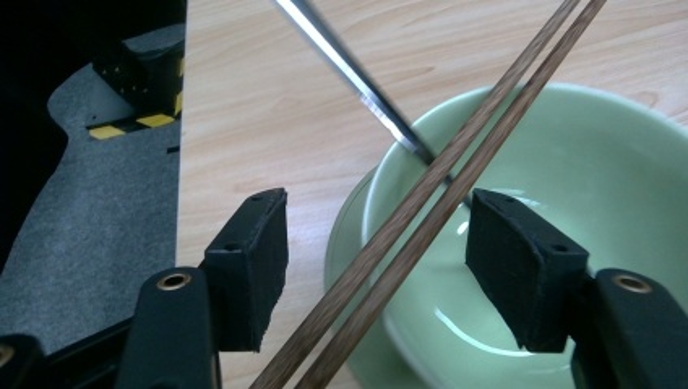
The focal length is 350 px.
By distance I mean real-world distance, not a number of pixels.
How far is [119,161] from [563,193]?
1215mm

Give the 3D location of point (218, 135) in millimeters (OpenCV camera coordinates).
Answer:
(-85, -40, 239)

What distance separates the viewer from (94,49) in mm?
1021

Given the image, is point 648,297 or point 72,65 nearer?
point 648,297

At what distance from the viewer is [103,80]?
1.200m

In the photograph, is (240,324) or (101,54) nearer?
(240,324)

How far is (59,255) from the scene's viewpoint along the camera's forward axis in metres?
0.955

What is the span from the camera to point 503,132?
11.2cm

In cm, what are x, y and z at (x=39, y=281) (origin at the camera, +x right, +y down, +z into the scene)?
(-80.5, 23.2, 92.6)

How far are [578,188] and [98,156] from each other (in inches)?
50.78

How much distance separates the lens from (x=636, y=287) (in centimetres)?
6.3

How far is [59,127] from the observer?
1149mm

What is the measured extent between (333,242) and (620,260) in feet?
0.423

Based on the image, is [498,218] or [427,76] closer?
[498,218]

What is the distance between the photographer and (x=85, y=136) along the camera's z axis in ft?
3.742

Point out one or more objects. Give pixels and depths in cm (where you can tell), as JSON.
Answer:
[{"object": "spoon handle", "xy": [357, 86], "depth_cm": 12.6}, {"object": "chopsticks", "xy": [419, 195]}, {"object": "bowl", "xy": [584, 162], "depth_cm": 14.8}]

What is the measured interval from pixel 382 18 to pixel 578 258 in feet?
0.815

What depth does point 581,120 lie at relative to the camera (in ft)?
0.454
